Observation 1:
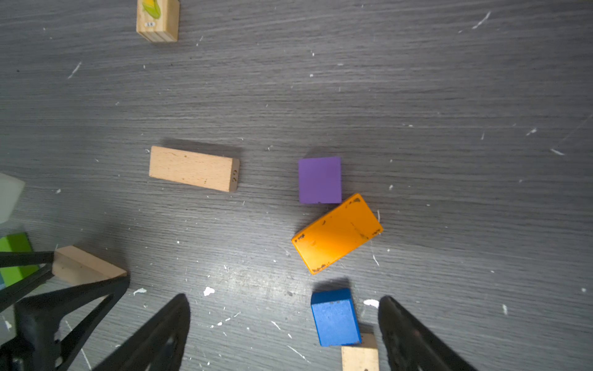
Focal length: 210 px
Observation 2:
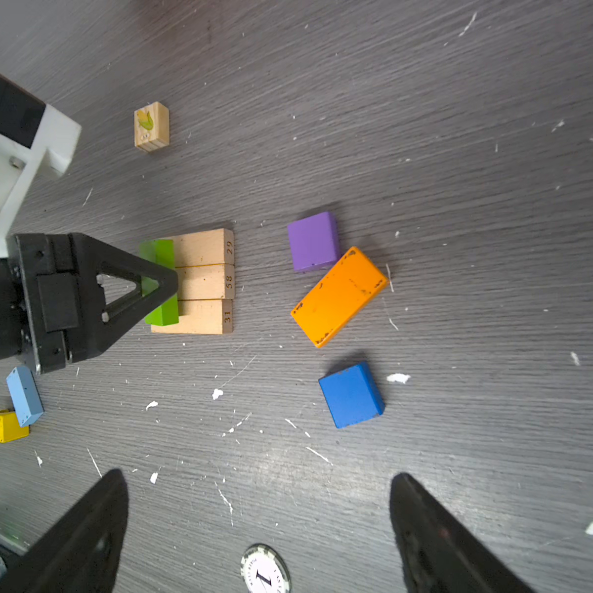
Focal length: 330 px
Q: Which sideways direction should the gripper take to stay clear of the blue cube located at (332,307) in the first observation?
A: left
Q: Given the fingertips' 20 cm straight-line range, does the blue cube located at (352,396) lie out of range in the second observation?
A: no
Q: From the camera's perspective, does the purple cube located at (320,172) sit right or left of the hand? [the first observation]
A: right
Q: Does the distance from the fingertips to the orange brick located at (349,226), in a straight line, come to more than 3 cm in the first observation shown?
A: yes
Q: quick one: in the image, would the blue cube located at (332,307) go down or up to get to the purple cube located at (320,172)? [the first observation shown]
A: up
